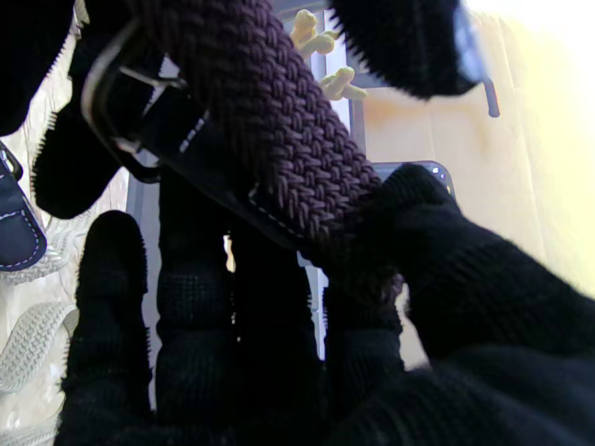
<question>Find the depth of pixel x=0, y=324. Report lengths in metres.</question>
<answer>0.240 m.</answer>
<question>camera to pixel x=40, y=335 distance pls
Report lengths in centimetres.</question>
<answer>I'd estimate 24.7 cm.</answer>
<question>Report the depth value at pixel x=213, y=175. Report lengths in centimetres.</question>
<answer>That's 9.0 cm.</answer>
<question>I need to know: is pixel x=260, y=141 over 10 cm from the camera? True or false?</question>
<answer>False.</answer>
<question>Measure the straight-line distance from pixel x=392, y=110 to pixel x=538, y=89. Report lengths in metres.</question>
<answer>Best guess: 0.171 m.</answer>
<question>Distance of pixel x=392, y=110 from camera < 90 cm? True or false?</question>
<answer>True.</answer>
